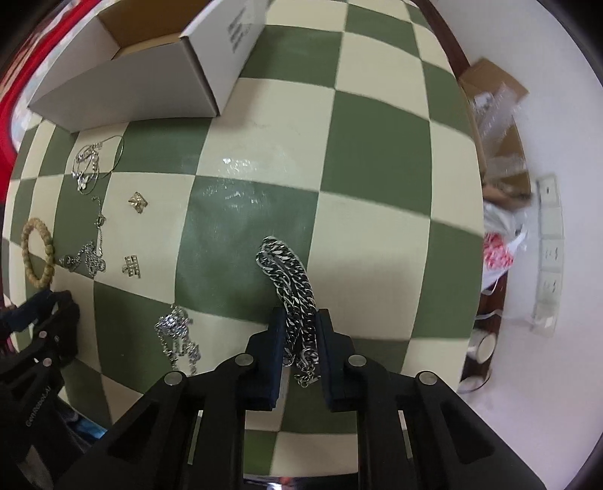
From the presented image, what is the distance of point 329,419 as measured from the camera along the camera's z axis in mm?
125

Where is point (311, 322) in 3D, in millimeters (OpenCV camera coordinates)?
(6, 34, 119)

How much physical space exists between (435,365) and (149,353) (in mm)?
194

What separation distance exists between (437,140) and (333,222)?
10.3 cm

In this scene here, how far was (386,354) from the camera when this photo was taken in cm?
12.8

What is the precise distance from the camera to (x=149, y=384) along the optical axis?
0.388 feet

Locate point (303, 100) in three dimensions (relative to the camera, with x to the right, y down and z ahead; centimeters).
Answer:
(0.3, -9.9, 12.4)

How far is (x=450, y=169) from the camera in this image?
13.0 cm

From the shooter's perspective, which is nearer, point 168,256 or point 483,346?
point 168,256

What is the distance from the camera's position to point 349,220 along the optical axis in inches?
4.95

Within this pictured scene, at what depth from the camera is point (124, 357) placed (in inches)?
4.61

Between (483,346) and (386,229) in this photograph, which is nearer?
(386,229)

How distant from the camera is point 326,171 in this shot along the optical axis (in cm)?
12.5

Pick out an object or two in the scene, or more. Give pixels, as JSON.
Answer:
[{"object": "curb chain", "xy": [288, 274]}, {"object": "box", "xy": [123, 90]}]

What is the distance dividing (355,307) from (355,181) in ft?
0.235

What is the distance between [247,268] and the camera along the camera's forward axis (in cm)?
12.2

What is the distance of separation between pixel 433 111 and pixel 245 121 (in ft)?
0.453
